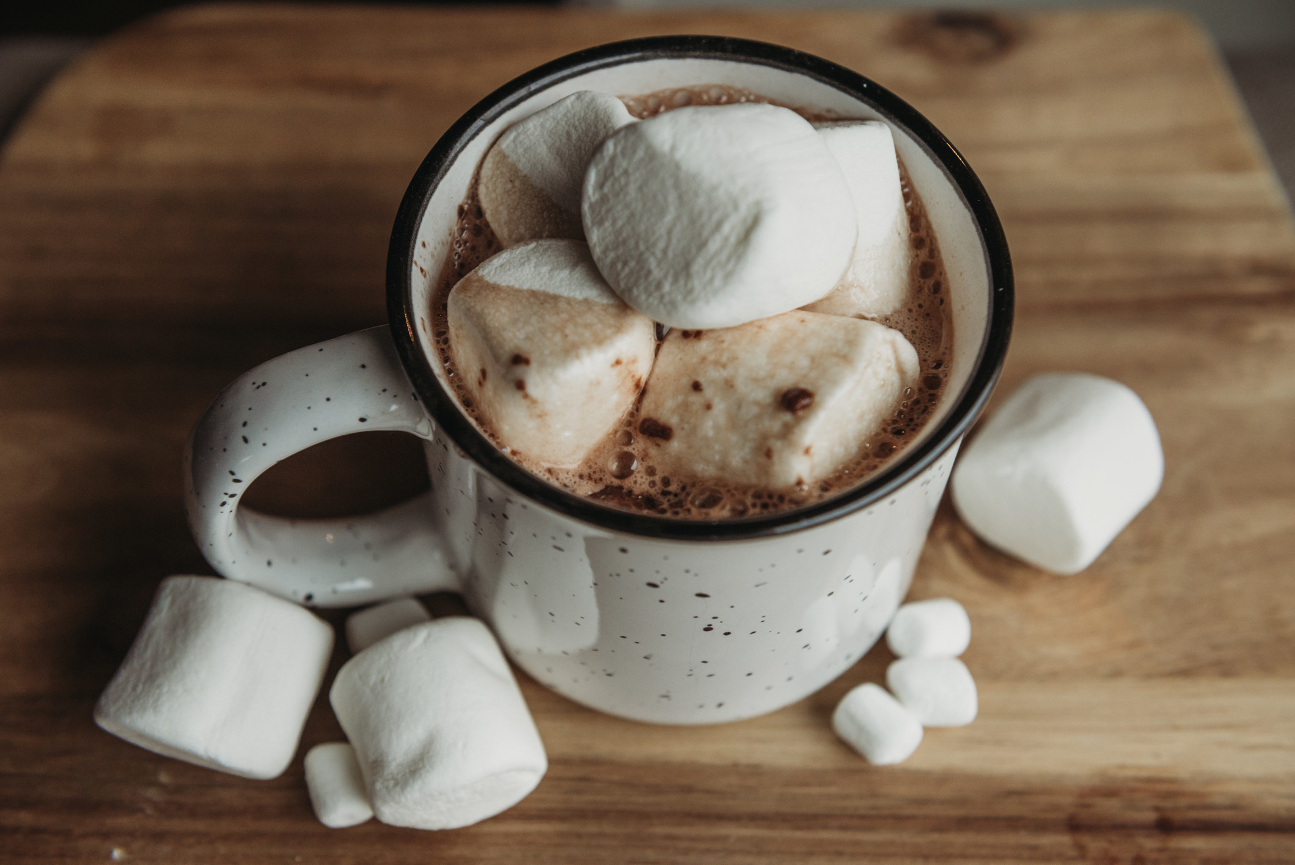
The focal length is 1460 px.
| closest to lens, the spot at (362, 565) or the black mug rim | black mug rim |
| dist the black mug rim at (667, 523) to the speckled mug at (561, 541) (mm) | 20 |
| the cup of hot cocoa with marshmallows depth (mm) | 209 |
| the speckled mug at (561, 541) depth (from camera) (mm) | 200 |
